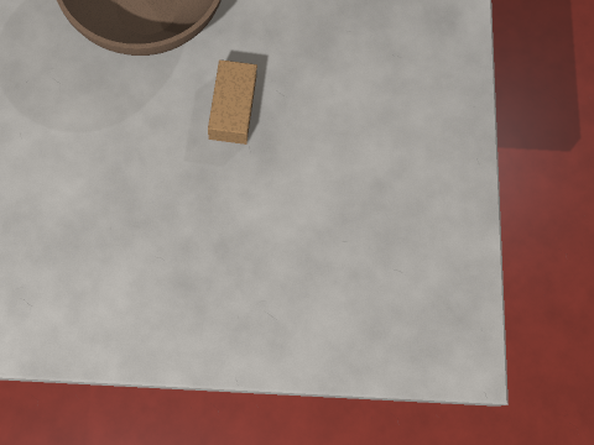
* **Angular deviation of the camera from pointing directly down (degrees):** 17°
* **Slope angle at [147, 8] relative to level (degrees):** 0°
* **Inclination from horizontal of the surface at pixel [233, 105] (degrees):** 0°
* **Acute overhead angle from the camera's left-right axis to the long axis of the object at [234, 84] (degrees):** 83°
